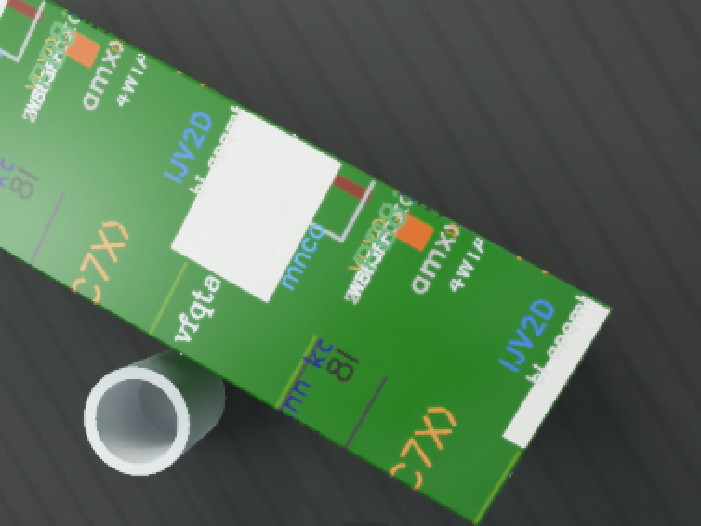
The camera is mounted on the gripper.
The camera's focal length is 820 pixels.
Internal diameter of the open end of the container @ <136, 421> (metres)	0.028
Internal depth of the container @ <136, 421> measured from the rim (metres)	0.038
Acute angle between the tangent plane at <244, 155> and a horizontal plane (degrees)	0
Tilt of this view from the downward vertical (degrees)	7
